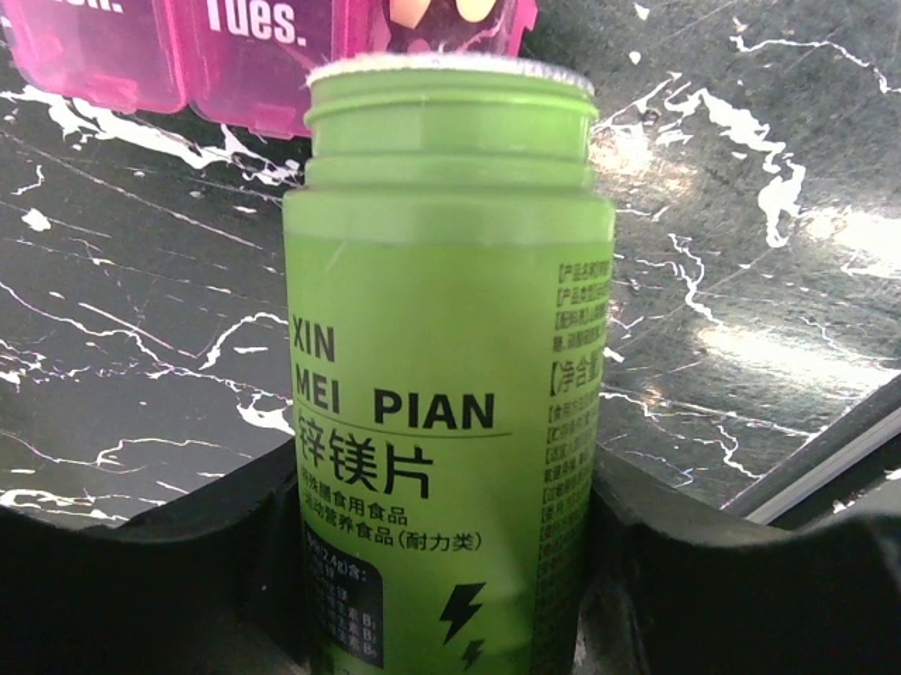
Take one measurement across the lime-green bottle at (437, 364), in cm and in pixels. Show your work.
Physical size ≈ 4.4 cm
Edges: (292, 364), (601, 364)
Apparent size = 601 - 292 = 309 px
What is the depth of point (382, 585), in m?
0.075
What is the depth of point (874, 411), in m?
0.187
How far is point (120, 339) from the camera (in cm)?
17.3
